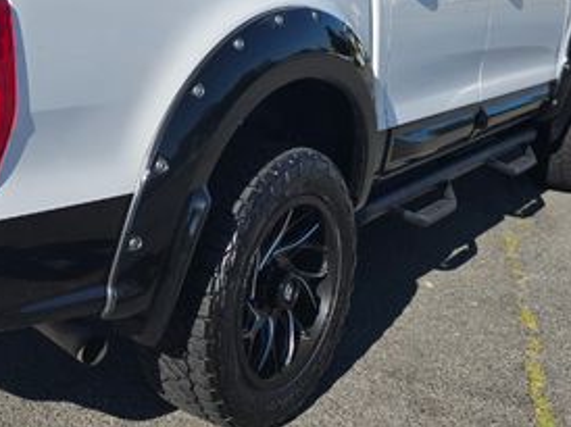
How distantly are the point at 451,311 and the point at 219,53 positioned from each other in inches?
78.7

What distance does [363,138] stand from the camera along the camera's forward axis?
11.0 ft

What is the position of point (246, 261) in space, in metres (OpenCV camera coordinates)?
(-0.11, 0.14, 2.78)

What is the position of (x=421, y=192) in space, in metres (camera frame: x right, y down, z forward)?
(0.54, -0.09, 3.97)

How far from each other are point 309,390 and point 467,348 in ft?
2.77

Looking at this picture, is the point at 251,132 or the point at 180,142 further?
the point at 251,132

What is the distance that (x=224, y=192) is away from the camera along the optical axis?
9.17 ft

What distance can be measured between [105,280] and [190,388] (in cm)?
57

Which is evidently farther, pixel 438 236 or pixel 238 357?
pixel 438 236

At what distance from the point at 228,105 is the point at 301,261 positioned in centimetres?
83

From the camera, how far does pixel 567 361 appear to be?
3.79 metres

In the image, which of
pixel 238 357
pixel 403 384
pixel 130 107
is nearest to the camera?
pixel 130 107

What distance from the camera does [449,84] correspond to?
4.03 metres

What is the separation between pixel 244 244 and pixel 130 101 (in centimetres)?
61

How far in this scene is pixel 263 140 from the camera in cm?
308

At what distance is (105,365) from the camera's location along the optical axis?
3.44m

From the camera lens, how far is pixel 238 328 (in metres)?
2.81

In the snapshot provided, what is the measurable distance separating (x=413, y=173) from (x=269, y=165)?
4.44 ft

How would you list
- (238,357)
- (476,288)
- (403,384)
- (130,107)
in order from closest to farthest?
(130,107), (238,357), (403,384), (476,288)

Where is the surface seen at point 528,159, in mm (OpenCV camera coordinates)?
(1229, -287, 5154)

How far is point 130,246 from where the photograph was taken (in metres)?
2.43

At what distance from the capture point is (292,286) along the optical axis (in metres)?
3.14

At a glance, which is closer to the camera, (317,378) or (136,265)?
(136,265)
